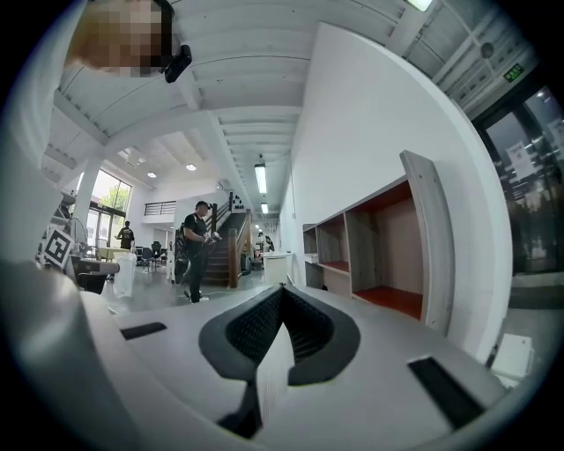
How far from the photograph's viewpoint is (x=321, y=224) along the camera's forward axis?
27.21 inches

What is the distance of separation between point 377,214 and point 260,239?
4.313 meters

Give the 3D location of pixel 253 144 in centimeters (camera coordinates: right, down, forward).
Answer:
(-57.4, -134.3, 215.9)

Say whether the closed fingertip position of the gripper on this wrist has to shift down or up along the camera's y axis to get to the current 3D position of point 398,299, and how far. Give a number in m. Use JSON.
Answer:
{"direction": "down", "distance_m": 0.163}

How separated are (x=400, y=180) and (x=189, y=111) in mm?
2076

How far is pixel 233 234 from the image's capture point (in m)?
2.889

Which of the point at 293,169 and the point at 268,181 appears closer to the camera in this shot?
the point at 293,169

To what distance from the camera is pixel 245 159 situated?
2592 millimetres

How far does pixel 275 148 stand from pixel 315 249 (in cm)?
209.3

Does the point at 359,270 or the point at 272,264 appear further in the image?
the point at 272,264

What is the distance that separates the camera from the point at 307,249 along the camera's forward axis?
101.0 cm

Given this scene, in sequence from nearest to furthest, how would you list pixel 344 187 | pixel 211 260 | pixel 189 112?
pixel 344 187 → pixel 189 112 → pixel 211 260

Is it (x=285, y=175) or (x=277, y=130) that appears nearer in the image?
(x=277, y=130)

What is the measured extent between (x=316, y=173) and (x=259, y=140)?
5.165ft

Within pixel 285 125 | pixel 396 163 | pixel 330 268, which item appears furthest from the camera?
pixel 285 125

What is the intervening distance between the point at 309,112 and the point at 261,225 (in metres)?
3.844

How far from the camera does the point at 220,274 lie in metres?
2.906

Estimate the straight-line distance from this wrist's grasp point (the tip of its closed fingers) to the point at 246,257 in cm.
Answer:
441.9

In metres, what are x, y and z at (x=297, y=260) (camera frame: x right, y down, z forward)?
(0.192, 0.664, 2.068)

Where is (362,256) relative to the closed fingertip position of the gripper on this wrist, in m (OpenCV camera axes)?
(0.267, 0.075, 0.296)

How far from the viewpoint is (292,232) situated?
8.216 ft

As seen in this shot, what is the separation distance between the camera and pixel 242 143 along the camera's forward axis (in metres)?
2.112

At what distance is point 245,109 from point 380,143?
159.9cm

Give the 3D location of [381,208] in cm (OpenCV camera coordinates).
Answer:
(32.6, -3.6, 39.6)

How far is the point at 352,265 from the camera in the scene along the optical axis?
39.3 cm

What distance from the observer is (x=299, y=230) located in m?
1.883

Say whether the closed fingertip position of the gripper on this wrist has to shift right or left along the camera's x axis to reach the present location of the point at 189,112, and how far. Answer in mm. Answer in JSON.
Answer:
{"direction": "left", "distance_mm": 1164}
